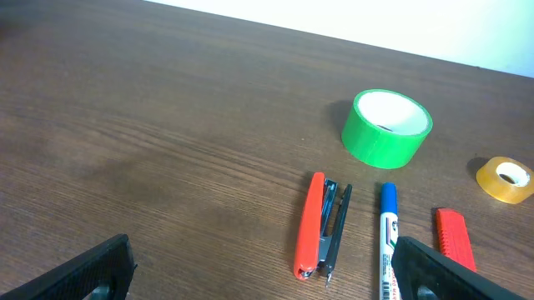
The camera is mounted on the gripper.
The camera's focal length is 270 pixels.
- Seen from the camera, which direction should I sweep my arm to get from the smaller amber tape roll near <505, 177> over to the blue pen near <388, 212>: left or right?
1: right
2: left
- 2
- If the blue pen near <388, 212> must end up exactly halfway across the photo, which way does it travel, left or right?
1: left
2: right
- 1
